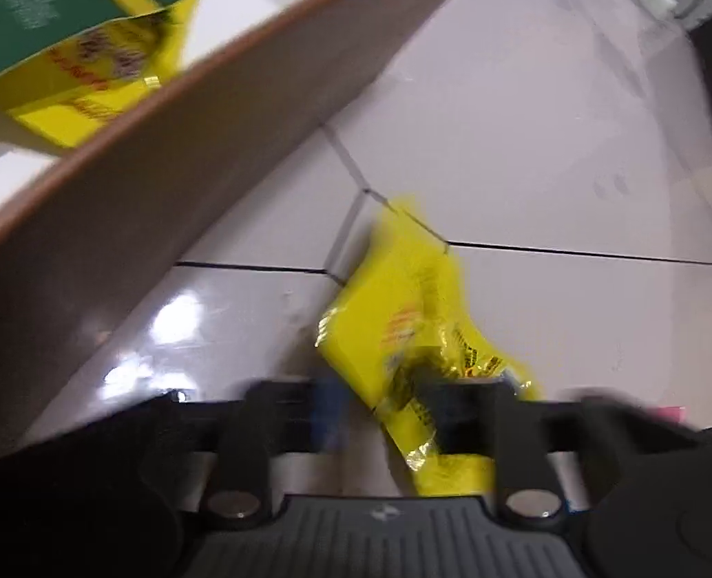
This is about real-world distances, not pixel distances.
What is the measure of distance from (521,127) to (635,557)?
0.915 feet

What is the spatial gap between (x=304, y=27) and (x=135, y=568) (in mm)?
75

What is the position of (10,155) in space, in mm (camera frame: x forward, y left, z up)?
(141, 118, 41)

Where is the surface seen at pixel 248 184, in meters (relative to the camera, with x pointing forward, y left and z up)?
(0.169, 0.036, 0.035)

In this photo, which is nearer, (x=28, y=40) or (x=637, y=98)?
(x=28, y=40)

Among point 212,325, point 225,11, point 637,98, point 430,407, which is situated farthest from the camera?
point 637,98

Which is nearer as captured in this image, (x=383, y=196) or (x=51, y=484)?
(x=51, y=484)

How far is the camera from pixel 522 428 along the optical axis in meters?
0.083

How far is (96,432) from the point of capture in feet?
0.253

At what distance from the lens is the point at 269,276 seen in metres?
0.180

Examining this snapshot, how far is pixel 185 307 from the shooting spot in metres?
0.162

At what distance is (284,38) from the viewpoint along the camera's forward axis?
6.5 centimetres

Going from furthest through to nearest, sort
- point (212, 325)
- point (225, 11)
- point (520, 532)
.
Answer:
point (225, 11)
point (212, 325)
point (520, 532)

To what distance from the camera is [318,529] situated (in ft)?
0.193

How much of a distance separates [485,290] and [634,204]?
18.4cm

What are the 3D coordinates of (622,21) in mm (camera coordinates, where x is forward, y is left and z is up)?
(462, -298, 294)

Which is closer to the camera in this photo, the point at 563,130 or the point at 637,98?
the point at 563,130

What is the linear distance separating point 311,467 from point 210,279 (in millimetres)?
72

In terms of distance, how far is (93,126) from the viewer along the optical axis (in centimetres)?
15.2

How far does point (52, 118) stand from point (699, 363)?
41.5 centimetres

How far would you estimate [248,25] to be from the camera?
204 mm

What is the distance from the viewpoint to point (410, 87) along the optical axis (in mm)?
247

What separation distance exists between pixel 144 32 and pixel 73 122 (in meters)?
0.043
